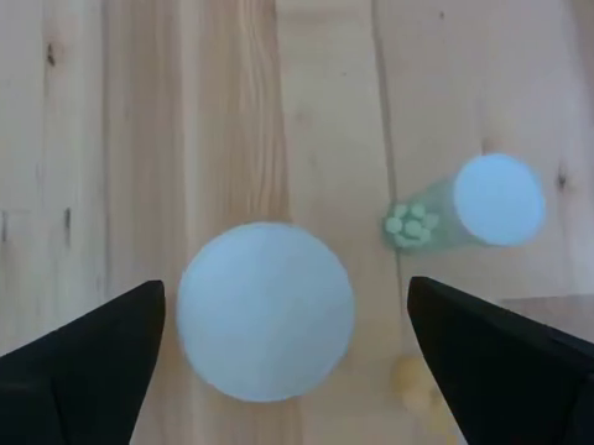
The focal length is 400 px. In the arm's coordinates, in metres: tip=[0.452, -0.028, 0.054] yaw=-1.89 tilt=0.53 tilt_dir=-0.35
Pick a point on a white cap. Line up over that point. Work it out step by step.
White cap: pixel (498, 192)
Where the gripper would land: (284, 296)
Error right in the picture ≈ 0.061 m
Error up in the picture ≈ 0.029 m
Picture right, in the arm's axes = (cos(yaw), sin(yaw)) = (cos(-1.89), sin(-1.89)) = (-0.314, -0.949)
Picture up, in the arm's axes = (-sin(yaw), cos(yaw)) = (0.949, -0.314)
Move = error right · picture right + error up · picture up = 0.061 · (-0.314, -0.949) + 0.029 · (0.949, -0.314) = (0.008, -0.067) m
Target = tip + move = (0.452, -0.028) + (0.008, -0.067) = (0.460, -0.095) m
Distance to move = √(0.008² + (-0.067)²) = 0.067 m
Lined up already (within 0.02 m)? 0.067 ≥ 0.02, so no
